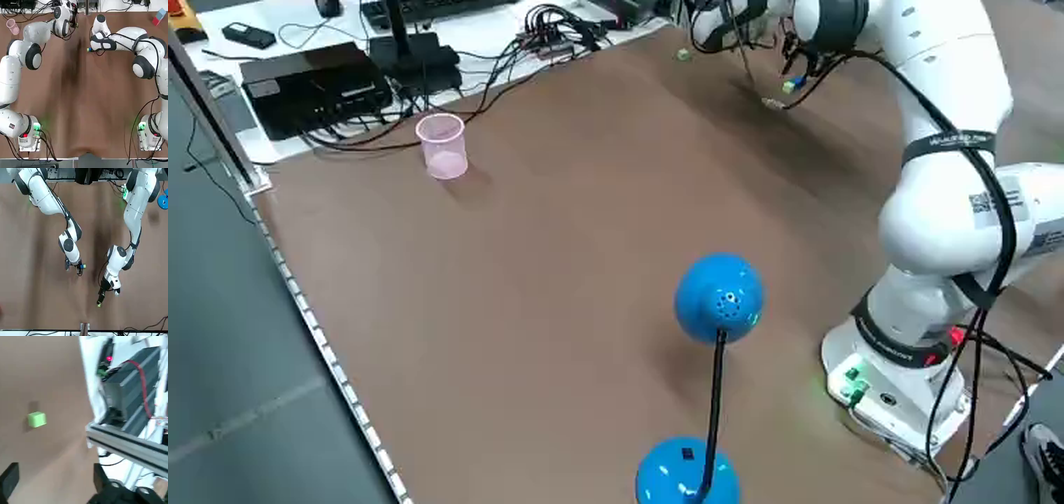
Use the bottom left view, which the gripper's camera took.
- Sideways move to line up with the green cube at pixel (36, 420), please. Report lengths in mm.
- About 38 mm left, I think.
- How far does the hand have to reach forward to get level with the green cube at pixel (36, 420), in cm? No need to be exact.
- Around 7 cm to go.
